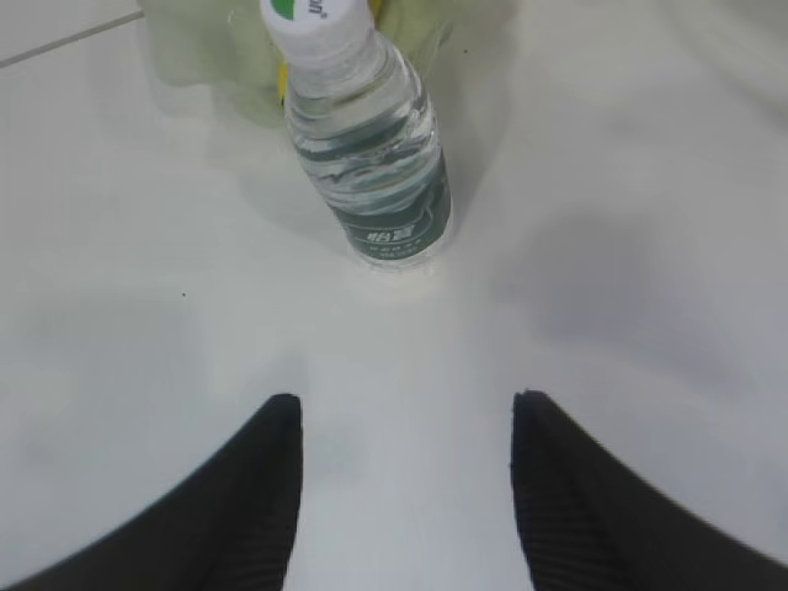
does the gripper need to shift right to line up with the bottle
No

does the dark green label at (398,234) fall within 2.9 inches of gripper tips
No

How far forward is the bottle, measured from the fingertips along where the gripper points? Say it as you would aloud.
Five inches

